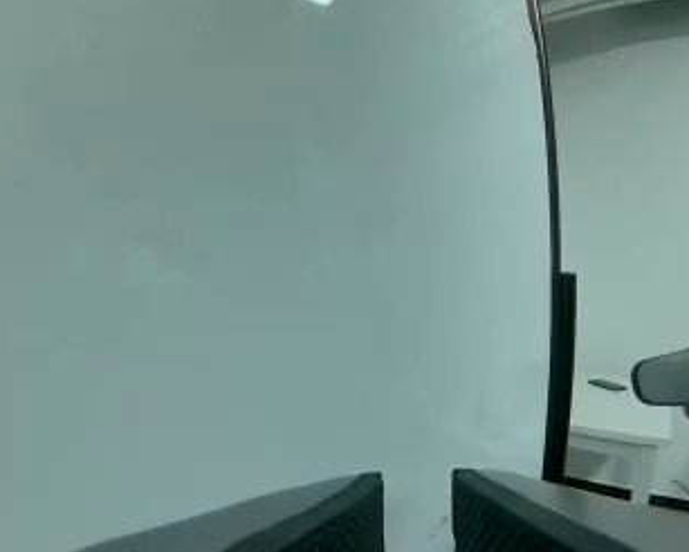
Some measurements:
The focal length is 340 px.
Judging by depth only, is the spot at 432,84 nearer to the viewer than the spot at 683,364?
No.
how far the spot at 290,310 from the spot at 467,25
10.0 in.
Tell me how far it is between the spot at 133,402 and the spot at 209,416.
1.1 in.
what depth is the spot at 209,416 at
4.6 in.
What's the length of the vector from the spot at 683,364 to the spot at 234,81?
9.3 in.
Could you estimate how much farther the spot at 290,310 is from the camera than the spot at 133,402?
1.4 in.
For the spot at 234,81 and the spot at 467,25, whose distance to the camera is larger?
The spot at 467,25.
